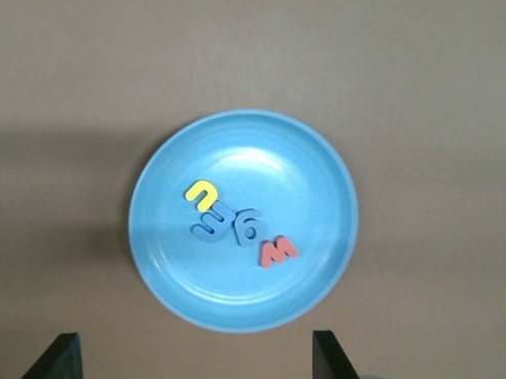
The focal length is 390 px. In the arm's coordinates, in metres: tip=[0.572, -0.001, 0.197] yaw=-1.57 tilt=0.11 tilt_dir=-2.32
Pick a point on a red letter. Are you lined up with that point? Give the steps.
Red letter: pixel (272, 252)
Spot straight below the gripper: (191, 216)
Offset right in the picture ≈ 0.075 m
Offset up in the picture ≈ -0.036 m
Picture right, in the arm's axes = (cos(yaw), sin(yaw)) = (cos(-1.57), sin(-1.57)) = (0.001, -1.000)
Picture up, in the arm's axes = (-sin(yaw), cos(yaw)) = (1.000, 0.001)
Move = offset right × picture right + offset up × picture up = 0.075 × (0.001, -1.000) + (-0.036) × (1.000, 0.001) = (-0.036, -0.075) m
Target = tip + move = (0.572, -0.001) + (-0.036, -0.075) = (0.536, -0.076) m
Distance to move = √((-0.036)² + (-0.075)²) = 0.083 m
Lined up (within 0.02 m)? 0.083 ≥ 0.02, so no
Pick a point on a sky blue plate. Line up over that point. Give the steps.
Sky blue plate: pixel (267, 164)
Spot straight below the gripper: (191, 216)
Offset right in the picture ≈ 0.071 m
Offset up in the picture ≈ 0.047 m
Picture right, in the arm's axes = (cos(yaw), sin(yaw)) = (cos(-1.57), sin(-1.57)) = (0.001, -1.000)
Picture up, in the arm's axes = (-sin(yaw), cos(yaw)) = (1.000, 0.001)
Move = offset right × picture right + offset up × picture up = 0.071 × (0.001, -1.000) + 0.047 × (1.000, 0.001) = (0.047, -0.071) m
Target = tip + move = (0.572, -0.001) + (0.047, -0.071) = (0.619, -0.072) m
Distance to move = √(0.047² + (-0.071)²) = 0.085 m
Lined up before the move (within 0.02 m)? 0.085 ≥ 0.02, so no
